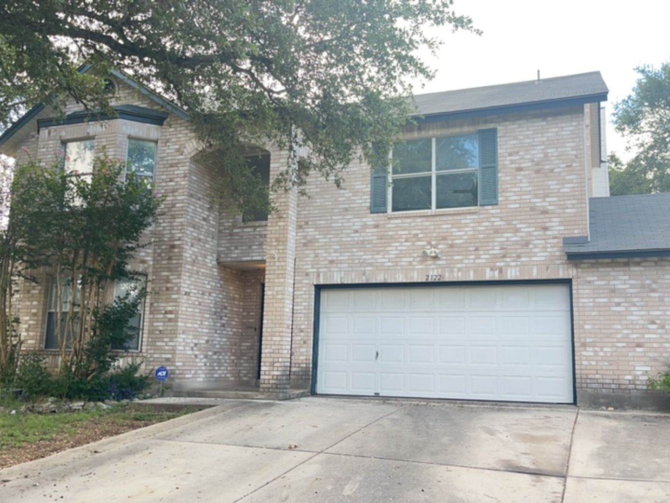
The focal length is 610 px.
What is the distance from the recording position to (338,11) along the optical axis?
788 cm

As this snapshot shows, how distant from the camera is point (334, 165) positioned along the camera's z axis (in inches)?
398

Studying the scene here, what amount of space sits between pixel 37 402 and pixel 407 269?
23.8 ft

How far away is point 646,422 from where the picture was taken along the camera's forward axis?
348 inches

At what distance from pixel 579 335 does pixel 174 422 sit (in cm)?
690

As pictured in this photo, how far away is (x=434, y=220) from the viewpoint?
11.9 metres

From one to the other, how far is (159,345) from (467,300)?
20.8ft

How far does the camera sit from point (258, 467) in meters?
6.53

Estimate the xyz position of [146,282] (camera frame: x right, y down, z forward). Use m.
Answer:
(-3.98, 0.66, 13.06)

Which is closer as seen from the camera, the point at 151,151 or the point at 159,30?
the point at 159,30

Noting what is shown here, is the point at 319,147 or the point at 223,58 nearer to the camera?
the point at 223,58

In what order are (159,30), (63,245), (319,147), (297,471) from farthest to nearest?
(63,245), (319,147), (159,30), (297,471)

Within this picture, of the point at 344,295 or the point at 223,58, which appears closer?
the point at 223,58

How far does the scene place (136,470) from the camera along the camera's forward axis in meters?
6.55

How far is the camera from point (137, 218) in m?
12.1

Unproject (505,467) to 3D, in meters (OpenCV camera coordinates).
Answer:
(1.79, 2.26, 6.32)

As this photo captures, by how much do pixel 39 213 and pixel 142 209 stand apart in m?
1.86

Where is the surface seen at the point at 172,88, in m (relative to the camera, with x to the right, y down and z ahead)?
(-2.43, -2.45, 9.27)

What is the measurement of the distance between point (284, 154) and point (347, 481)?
824 cm

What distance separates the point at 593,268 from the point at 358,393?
505 cm

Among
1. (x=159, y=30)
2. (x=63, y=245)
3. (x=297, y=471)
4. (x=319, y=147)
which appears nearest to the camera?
(x=297, y=471)

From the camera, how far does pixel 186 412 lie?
10.1 m

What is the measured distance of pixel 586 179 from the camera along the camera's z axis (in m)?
11.0
